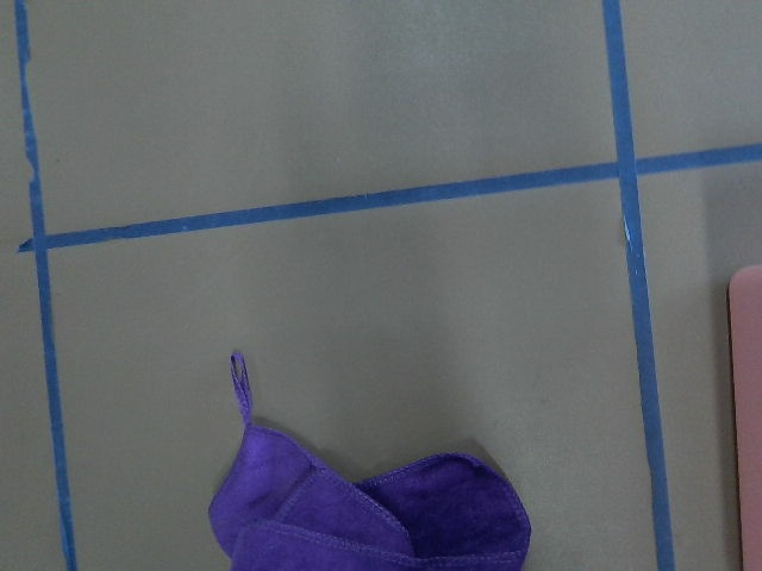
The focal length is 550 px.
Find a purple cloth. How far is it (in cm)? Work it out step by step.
Position in the image: (283, 512)
Endpoints: (234, 462), (521, 503)
Apparent size = sqrt((521 - 234)^2 + (503 - 462)^2) = 290 px
Actual size: about 18.7 cm
Distance from the camera = focal length * actual size / apparent size = 550 * 18.7 / 290 = 35.5 cm
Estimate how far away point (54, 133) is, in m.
0.39
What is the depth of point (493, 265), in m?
0.35
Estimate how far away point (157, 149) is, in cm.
38.0
